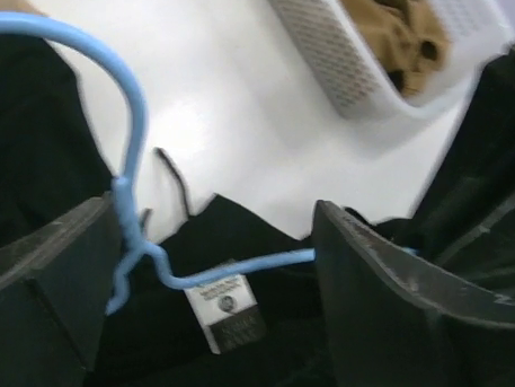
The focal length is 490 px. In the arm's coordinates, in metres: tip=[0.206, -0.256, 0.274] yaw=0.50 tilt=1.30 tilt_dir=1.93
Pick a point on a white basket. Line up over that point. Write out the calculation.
White basket: pixel (351, 75)
Where the gripper would land: (69, 291)
Offset right in the image ≈ 0.243 m
Offset up in the image ≈ 0.221 m
Image right, in the arm's axes = (cos(yaw), sin(yaw)) = (cos(0.50), sin(0.50)) = (0.878, 0.479)
Image up, in the arm's axes = (-sin(yaw), cos(yaw)) = (-0.479, 0.878)
Move = offset right * image right + offset up * image up = 0.243 * (0.878, 0.479) + 0.221 * (-0.479, 0.878) = (0.107, 0.310) m
New position = tip + move = (0.206, -0.256) + (0.107, 0.310) = (0.313, 0.054) m
Length of the move = sqrt(0.107^2 + 0.310^2) = 0.328 m
Lined up before the move (within 0.02 m)? 0.328 >= 0.02, so no
